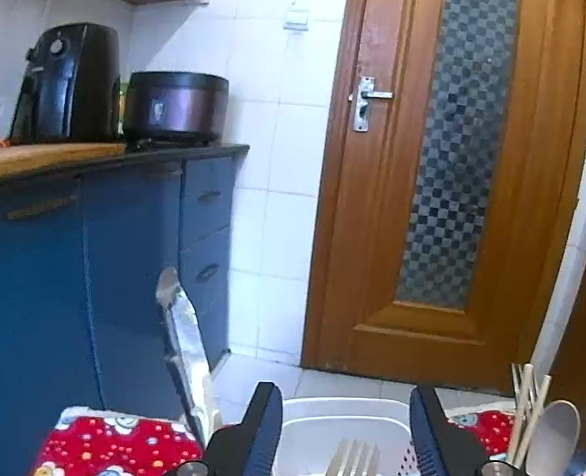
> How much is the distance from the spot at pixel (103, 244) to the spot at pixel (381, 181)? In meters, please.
Between the spot at pixel (103, 244) and the spot at pixel (381, 181), the distance is 0.86 meters.
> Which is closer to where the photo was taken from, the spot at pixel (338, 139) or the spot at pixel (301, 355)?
Between the spot at pixel (338, 139) and the spot at pixel (301, 355), the one closer to the camera is the spot at pixel (338, 139).
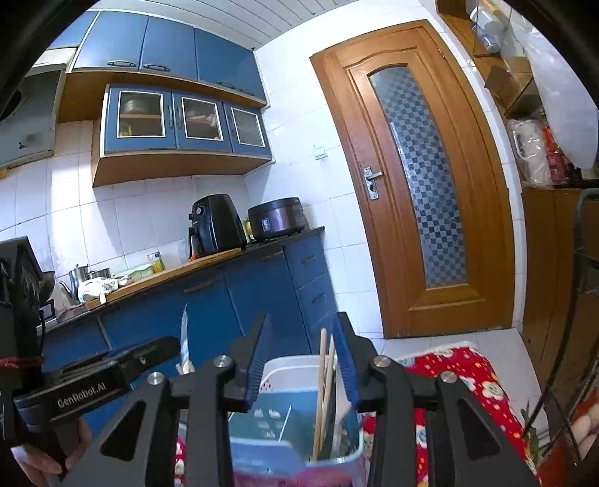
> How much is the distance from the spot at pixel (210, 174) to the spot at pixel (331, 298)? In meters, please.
Between the spot at pixel (210, 174) and the spot at pixel (331, 298), the distance is 1.13 meters.
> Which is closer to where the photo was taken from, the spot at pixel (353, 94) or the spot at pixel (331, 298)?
Between the spot at pixel (353, 94) and the spot at pixel (331, 298), the one closer to the camera is the spot at pixel (353, 94).
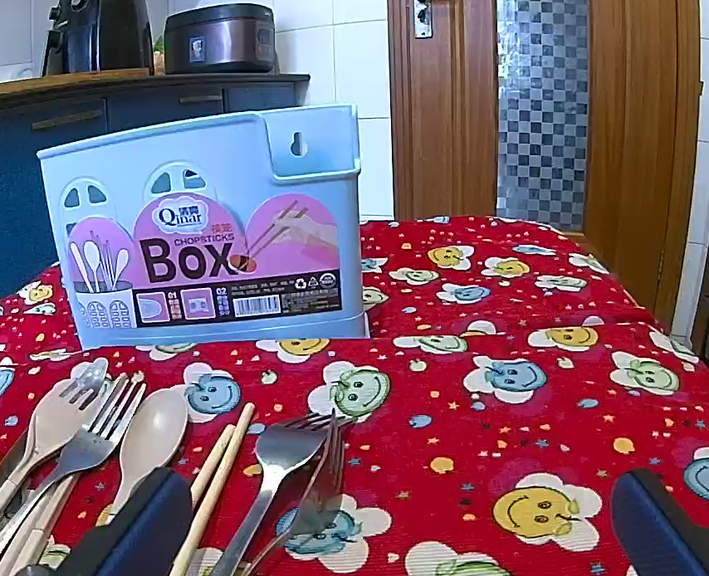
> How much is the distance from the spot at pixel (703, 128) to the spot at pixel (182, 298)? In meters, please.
Between the spot at pixel (703, 128) and the spot at pixel (182, 298), the distance is 1.39 meters.
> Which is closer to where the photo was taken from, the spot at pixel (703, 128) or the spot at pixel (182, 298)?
Between the spot at pixel (703, 128) and the spot at pixel (182, 298), the one closer to the camera is the spot at pixel (182, 298).
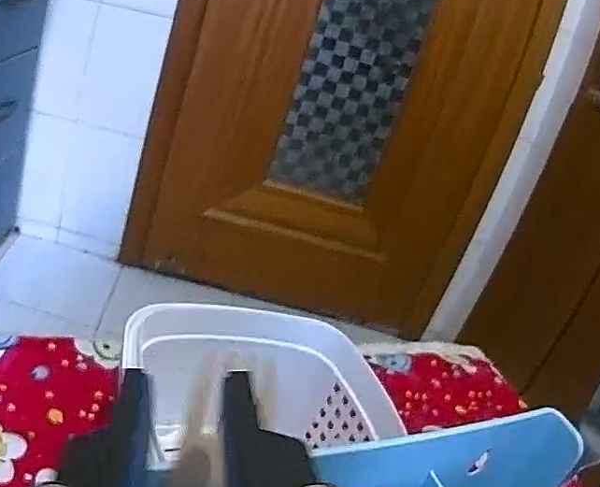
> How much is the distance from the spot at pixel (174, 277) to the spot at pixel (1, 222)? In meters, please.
Between the spot at pixel (174, 277) and the spot at pixel (1, 222), the distance is 0.47 meters.
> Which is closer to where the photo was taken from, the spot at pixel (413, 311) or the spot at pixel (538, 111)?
Between the spot at pixel (413, 311) and the spot at pixel (538, 111), the one closer to the camera is the spot at pixel (538, 111).
